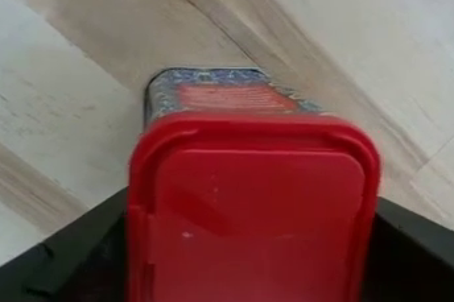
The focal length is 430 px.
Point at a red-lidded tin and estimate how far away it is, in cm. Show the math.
Pixel: (254, 169)
Opposite edges: (128, 221), (371, 223)
Span in pixels = √((371 − 128)² + (223 − 221)²) = 243 px
Real span ≈ 4.6 cm
Distance from the camera = focal length × real span ÷ span in pixels = 430 × 4.6 ÷ 243 = 8.1 cm
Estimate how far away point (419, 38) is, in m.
0.155
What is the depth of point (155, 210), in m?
0.077
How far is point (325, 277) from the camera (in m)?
0.084
